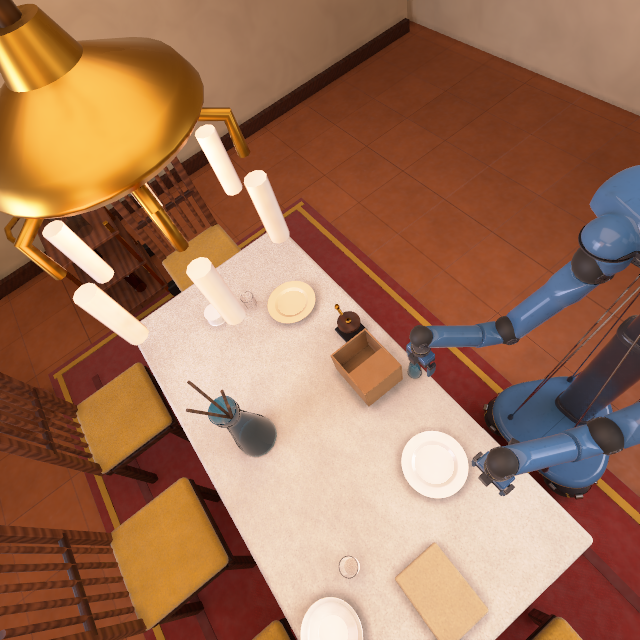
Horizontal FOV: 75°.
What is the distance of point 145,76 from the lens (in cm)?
60.9

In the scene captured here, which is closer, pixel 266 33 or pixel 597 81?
pixel 597 81

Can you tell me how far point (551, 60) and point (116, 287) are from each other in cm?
411.9

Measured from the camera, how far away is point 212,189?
3918mm

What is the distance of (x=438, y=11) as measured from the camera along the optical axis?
4237 millimetres

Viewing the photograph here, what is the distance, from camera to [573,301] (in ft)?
4.006

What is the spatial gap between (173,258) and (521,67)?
358.5 centimetres

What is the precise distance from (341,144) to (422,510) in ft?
10.677

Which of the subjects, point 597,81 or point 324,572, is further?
point 597,81

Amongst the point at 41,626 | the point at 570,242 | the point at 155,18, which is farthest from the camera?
the point at 155,18

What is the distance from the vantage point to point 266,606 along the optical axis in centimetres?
219.8

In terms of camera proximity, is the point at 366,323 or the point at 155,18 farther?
the point at 155,18

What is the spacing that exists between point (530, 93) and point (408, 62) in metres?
1.274

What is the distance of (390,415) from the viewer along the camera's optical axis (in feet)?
5.954

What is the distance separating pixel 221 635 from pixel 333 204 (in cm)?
299.8

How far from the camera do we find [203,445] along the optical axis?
192.2 centimetres

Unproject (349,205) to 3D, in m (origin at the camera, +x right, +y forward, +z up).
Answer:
(0.245, 3.471, 0.949)

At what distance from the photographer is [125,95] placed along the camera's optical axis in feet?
1.927

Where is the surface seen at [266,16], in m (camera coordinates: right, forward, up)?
(-0.464, 3.631, 2.632)

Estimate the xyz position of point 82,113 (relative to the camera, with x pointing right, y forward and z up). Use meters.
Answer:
(-0.324, 0.570, 0.281)

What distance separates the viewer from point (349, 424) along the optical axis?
1.832 m

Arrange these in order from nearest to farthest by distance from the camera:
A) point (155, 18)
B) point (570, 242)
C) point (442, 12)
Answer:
point (570, 242), point (155, 18), point (442, 12)

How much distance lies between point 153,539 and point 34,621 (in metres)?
1.176
